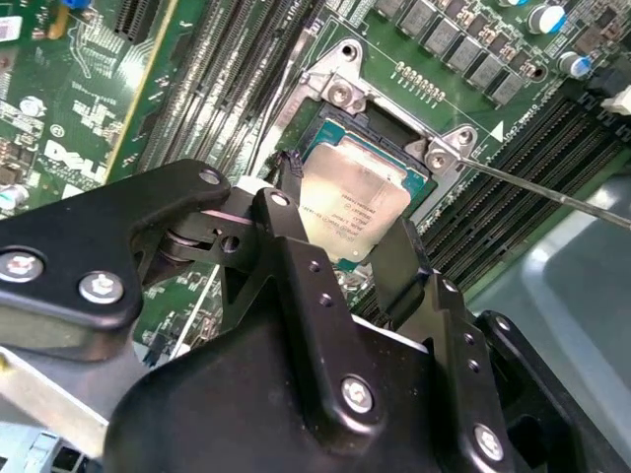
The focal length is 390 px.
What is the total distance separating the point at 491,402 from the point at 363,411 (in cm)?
3.5

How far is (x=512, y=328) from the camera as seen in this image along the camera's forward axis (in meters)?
0.120

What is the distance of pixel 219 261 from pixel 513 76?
0.118 metres

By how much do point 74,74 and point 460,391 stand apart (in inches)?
6.52

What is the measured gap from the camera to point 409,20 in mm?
128

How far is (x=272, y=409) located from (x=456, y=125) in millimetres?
130

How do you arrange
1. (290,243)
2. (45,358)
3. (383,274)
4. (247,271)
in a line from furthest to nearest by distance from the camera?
1. (383,274)
2. (247,271)
3. (290,243)
4. (45,358)

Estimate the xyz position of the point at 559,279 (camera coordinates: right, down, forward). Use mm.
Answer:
(105, 20, 166)

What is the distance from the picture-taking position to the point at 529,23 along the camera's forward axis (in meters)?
0.132

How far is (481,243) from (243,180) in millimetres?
114

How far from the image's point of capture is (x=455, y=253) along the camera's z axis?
0.181 metres

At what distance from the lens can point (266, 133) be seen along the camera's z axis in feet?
0.507

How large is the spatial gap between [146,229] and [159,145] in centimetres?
8.4

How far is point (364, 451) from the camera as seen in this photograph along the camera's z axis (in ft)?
0.204

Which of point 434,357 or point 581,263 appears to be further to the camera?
point 581,263

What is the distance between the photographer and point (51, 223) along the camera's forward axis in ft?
0.226

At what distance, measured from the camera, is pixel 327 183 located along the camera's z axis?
14.8 centimetres

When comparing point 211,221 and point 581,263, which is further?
point 581,263

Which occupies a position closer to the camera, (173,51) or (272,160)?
(173,51)

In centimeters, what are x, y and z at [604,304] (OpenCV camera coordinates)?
(10.8, 2.7, 14.4)

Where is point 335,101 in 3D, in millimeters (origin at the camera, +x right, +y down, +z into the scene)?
(8, -49, 145)

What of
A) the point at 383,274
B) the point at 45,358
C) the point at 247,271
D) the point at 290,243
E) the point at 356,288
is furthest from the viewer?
the point at 356,288

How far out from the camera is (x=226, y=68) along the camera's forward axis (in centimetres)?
14.1
